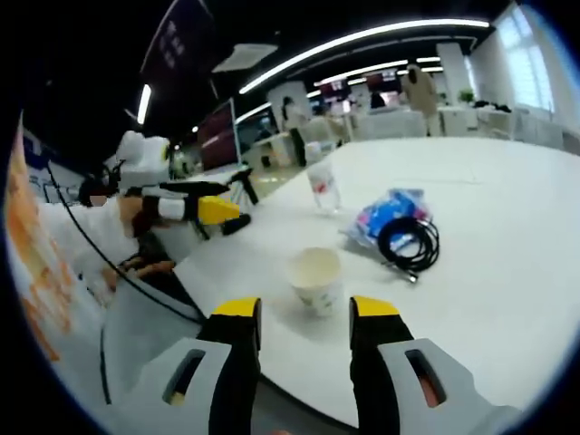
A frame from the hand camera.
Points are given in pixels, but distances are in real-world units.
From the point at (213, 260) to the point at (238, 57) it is 350.1 cm.
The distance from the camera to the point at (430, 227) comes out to 30.2 cm.
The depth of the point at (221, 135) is 60.5 cm.
